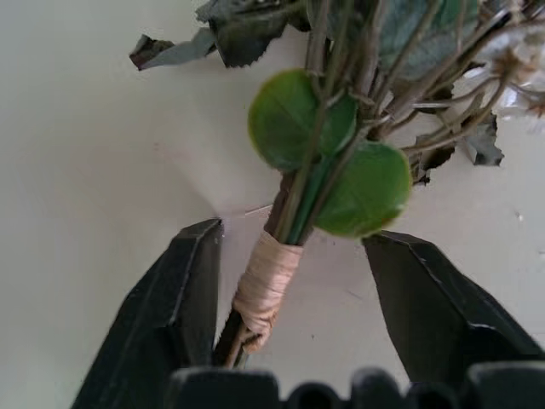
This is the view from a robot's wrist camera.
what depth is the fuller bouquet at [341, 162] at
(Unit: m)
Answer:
0.077
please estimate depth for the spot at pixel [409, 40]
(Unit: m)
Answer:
0.073
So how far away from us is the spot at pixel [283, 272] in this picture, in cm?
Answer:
8.5
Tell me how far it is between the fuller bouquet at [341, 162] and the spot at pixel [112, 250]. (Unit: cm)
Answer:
7.6
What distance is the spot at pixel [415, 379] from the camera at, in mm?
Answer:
76
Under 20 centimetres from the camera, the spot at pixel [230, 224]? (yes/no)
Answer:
yes
